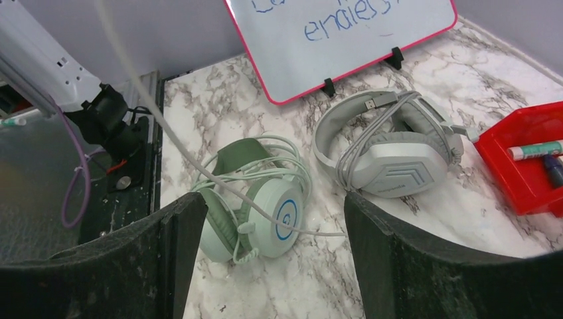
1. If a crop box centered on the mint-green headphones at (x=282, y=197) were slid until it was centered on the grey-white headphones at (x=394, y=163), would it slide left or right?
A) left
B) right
B) right
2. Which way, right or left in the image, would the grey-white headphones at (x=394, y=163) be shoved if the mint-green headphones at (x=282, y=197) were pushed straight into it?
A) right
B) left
A) right
